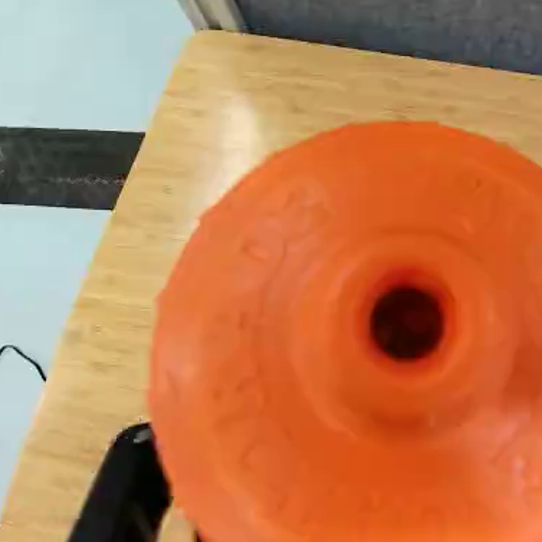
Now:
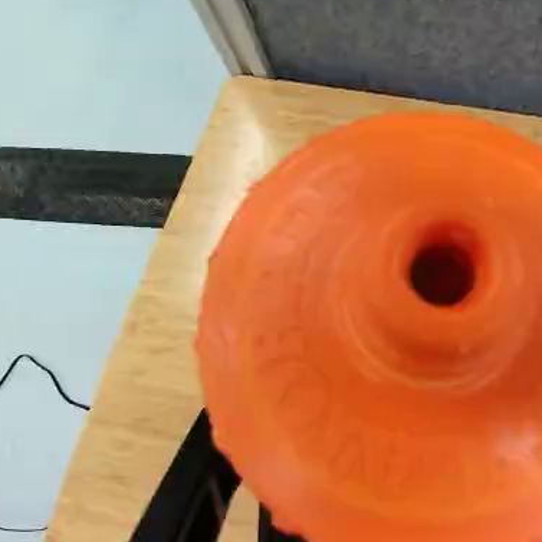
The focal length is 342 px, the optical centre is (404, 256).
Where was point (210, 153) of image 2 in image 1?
[168, 125]
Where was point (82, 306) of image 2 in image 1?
[67, 295]
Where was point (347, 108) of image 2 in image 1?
[333, 69]
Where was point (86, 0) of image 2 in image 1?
out of view
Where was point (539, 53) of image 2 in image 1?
out of view
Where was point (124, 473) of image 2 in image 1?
[64, 513]
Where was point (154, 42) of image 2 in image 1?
[137, 12]
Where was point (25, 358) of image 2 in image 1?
[9, 349]
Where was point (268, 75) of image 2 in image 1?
[238, 28]
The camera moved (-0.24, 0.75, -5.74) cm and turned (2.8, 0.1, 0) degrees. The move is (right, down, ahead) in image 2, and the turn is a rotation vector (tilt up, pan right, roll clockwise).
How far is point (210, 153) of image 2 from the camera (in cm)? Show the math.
In image 1: (168, 125)
Lens distortion: small
Corrected for the turn = (168, 125) rotated by (-2.8, -0.1, 0) degrees = (171, 144)
Parallax in x = 171 - 210 = -39 px
Pixels from centre = 171 - 404 = -233 px
Depth = (focal length · move right - pixels from centre · move ahead) / parallax = (342 · (-0.24) - (-233) · (-5.74)) / (-39) = (-82.08 - 1337.42) / (-39) = -1419.5 / (-39) = 36.4 cm
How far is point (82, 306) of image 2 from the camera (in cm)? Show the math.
In image 1: (67, 295)
Lens distortion: too large to triangulate
Depth ≈ 101.8 cm
